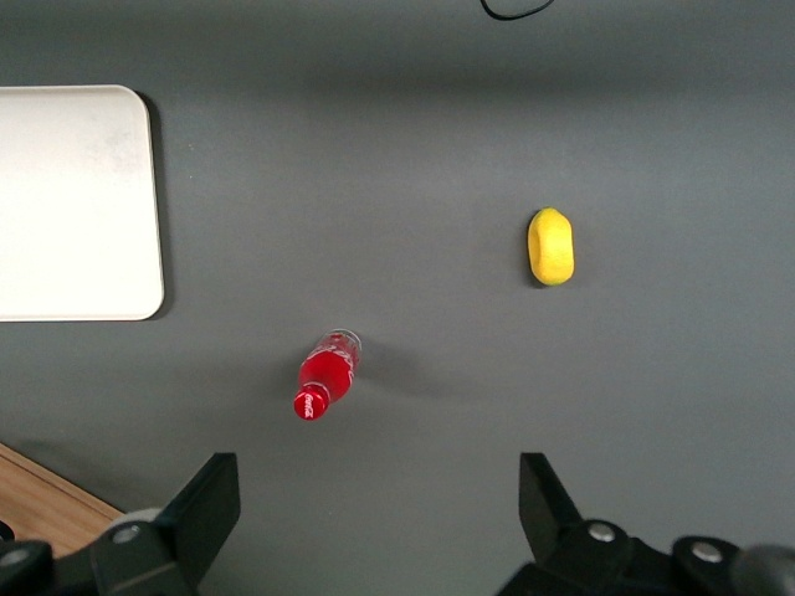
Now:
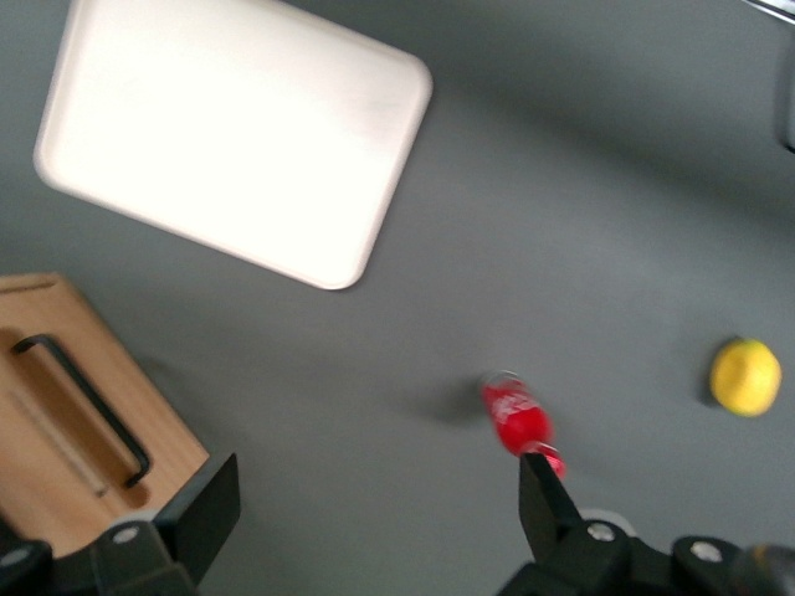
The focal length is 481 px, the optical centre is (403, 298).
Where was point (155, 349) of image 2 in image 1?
[26, 431]
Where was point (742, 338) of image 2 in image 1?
[540, 210]
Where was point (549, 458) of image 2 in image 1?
[308, 394]
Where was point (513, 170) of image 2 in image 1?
[256, 146]
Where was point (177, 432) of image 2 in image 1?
[69, 497]
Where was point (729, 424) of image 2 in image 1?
[567, 295]
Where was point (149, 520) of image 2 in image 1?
on the gripper
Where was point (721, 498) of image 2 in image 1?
[593, 368]
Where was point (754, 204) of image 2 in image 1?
[491, 81]
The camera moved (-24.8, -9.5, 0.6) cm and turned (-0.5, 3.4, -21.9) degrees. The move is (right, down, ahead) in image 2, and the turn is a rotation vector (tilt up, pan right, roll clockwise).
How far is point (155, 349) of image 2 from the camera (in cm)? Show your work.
In image 1: (26, 431)
Lens distortion: small
With the camera's turn undone = (26, 431) rotated by (0.5, -3.4, 21.9) degrees = (-45, 270)
Disparity in x = -45 − 155 = -200 px
Pixels from centre = -45 − 403 = -448 px
Depth = (focal length × move right − pixels from centre × move ahead) / disparity = (481 × (-24.8) − (-448) × 0.6) / (-200) = (-11928.8 − (-268.8)) / (-200) = -11660 / (-200) = 58.3 cm
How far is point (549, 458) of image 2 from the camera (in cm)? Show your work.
In image 1: (308, 394)
Lens distortion: small
With the camera's turn undone = (308, 394) rotated by (0.5, -3.4, 21.9) degrees = (250, 343)
Disparity in x = 250 − 549 = -299 px
Pixels from centre = 250 − 403 = -153 px
Depth = (focal length × move right − pixels from centre × move ahead) / disparity = (481 × (-24.8) − (-153) × 0.6) / (-299) = (-11928.8 − (-91.8)) / (-299) = -11837 / (-299) = 39.6 cm
